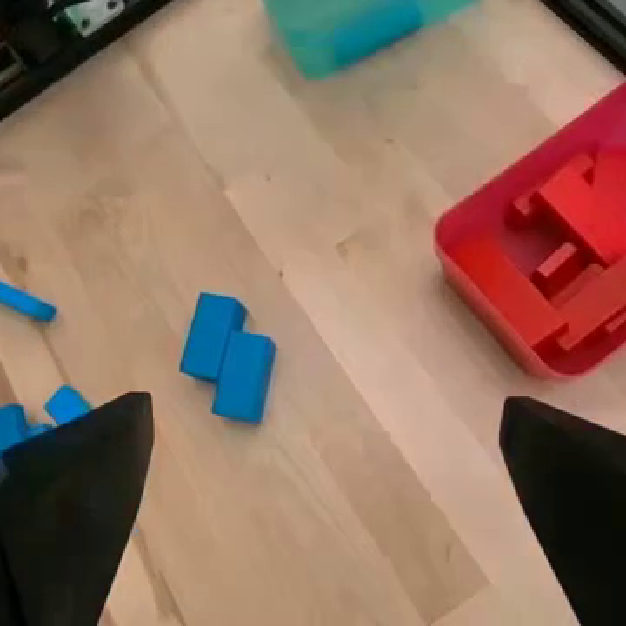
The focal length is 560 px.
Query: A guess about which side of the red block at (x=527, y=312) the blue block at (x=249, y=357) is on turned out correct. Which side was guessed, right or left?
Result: left
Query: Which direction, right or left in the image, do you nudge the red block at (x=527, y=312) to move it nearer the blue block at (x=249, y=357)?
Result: left
